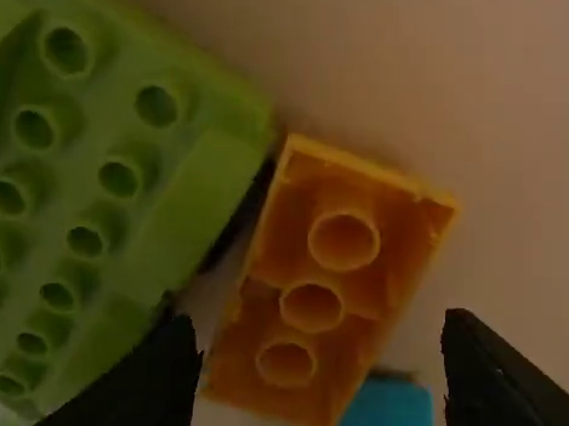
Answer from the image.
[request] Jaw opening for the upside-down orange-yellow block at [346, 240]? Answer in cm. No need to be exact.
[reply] 3 centimeters.
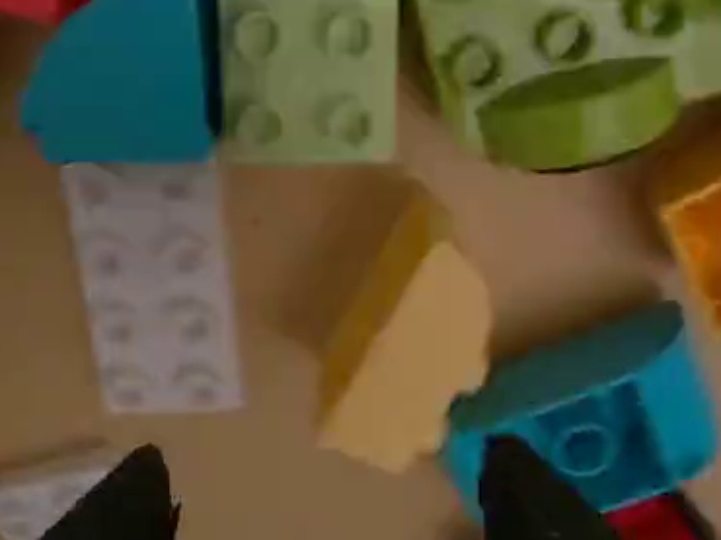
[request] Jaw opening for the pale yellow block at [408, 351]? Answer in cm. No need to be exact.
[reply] 3 centimeters.
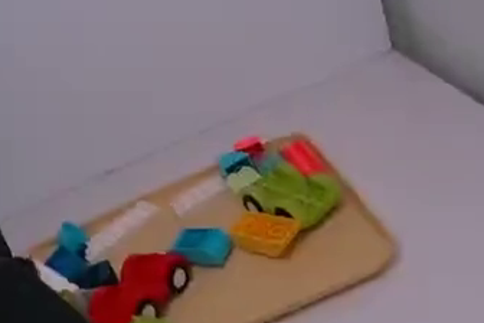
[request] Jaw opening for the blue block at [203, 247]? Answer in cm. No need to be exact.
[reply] 4 centimeters.
